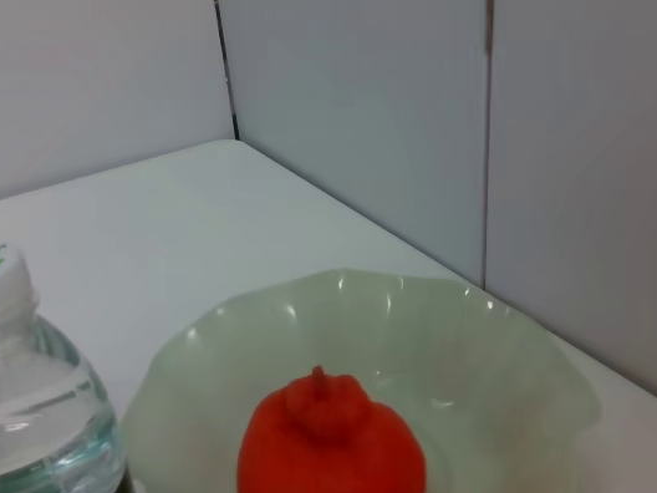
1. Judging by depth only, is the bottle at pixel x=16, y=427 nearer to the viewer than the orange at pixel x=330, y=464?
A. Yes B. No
A.
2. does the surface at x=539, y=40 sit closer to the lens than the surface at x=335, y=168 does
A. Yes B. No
A.
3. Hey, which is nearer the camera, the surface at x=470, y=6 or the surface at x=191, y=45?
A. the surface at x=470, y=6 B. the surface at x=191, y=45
A.
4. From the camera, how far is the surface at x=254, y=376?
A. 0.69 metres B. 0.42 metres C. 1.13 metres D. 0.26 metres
B.
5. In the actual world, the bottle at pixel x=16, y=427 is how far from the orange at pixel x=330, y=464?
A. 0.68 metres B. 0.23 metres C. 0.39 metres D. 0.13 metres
D.
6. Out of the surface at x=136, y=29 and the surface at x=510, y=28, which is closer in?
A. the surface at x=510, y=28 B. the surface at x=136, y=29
A.
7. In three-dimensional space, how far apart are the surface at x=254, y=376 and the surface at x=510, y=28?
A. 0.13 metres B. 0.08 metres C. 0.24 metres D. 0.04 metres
C.
